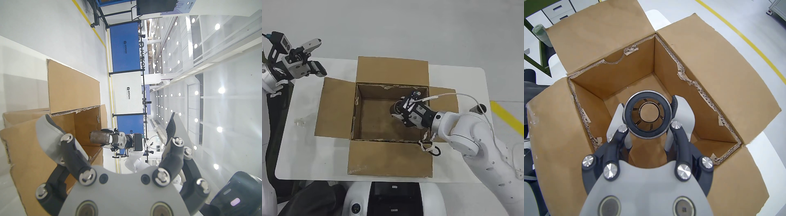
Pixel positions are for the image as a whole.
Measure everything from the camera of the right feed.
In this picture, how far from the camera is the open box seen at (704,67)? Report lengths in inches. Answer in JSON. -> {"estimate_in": 7.7}
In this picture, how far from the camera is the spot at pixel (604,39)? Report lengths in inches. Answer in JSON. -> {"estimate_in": 8.4}
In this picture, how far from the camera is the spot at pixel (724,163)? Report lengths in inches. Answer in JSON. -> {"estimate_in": 6.0}
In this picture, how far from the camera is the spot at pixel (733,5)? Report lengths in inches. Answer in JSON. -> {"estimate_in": 57.8}
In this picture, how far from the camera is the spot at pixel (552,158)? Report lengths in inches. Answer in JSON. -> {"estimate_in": 6.2}
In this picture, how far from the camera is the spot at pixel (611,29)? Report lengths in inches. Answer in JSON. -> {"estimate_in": 8.5}
